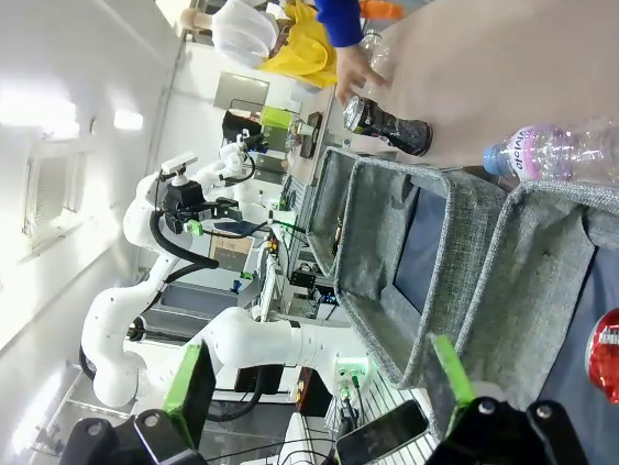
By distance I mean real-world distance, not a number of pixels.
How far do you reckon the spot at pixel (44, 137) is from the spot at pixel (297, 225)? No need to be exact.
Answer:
It's about 7 ft.
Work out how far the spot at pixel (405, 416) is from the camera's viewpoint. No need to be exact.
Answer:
Its depth is about 2 ft.
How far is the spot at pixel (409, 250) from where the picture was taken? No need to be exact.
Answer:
Close to 2 ft.
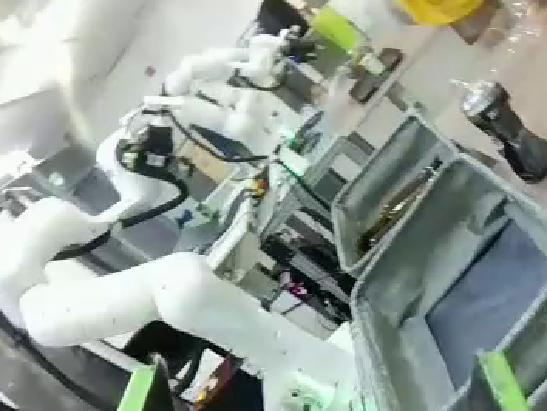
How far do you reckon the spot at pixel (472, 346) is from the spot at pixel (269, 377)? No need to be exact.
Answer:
It's about 2 ft.
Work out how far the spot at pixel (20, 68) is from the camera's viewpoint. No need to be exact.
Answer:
Its depth is about 12 ft.
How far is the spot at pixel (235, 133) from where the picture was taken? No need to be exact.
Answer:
Close to 8 ft.
